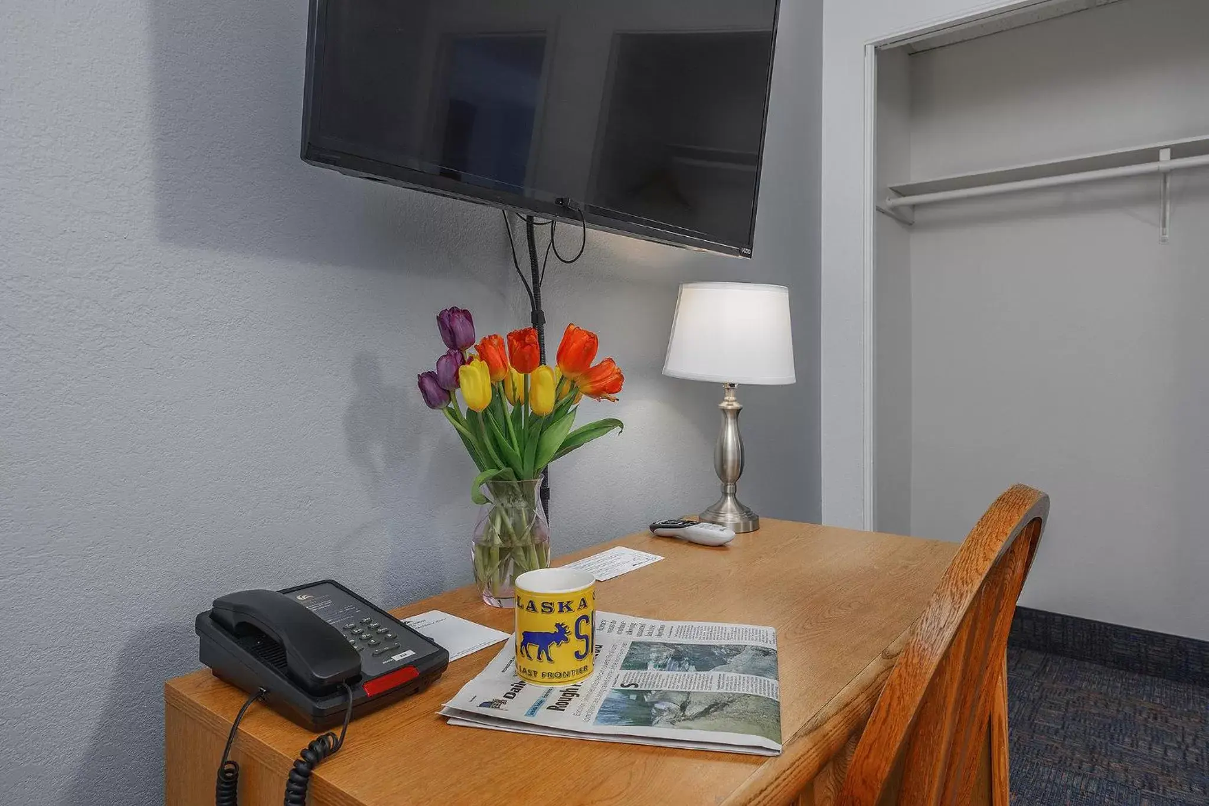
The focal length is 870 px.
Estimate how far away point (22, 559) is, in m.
0.821
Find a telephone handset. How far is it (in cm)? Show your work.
Position in the image: (293, 637)
Edges: (222, 596), (356, 677)
Size in the image = sqrt((356 - 222)^2 + (677 - 596)^2) = 157 px
Real size: about 13.5 cm
Depth = focal length * real size / size in the image = 870 * 13.5 / 157 = 74.8 cm
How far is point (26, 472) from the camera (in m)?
0.822
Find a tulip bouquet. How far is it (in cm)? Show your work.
Position in the image: (515, 431)
Edges: (506, 606), (520, 330)
Size in the image = sqrt((520 - 506)^2 + (606 - 330)^2) = 276 px
Real size: about 32.3 cm
Depth = focal length * real size / size in the image = 870 * 32.3 / 276 = 101.8 cm
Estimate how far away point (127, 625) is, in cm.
88.8
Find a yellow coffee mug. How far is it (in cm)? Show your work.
Position in the image: (555, 625)
Edges: (551, 684), (558, 568)
Size in the image = sqrt((558 - 551)^2 + (684 - 568)^2) = 116 px
Real size: about 10.6 cm
Depth = focal length * real size / size in the image = 870 * 10.6 / 116 = 79.5 cm
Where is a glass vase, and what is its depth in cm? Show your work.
Position in the image: (508, 539)
Edges: (494, 606), (520, 481)
Size in the image = sqrt((520 - 494)^2 + (606 - 481)^2) = 128 px
Real size: about 14.8 cm
Depth = focal length * real size / size in the image = 870 * 14.8 / 128 = 100.6 cm
